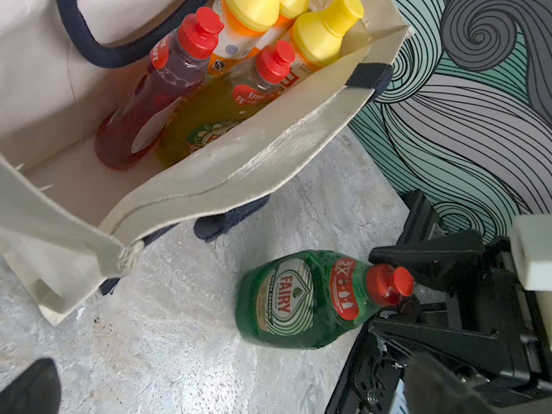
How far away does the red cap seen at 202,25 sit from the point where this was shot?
About 258 millimeters.
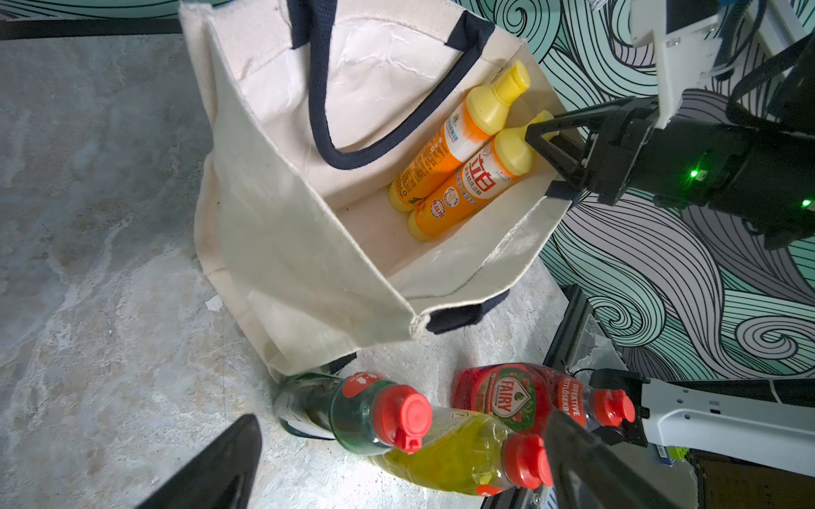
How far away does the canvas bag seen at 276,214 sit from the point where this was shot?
About 142 millimeters.
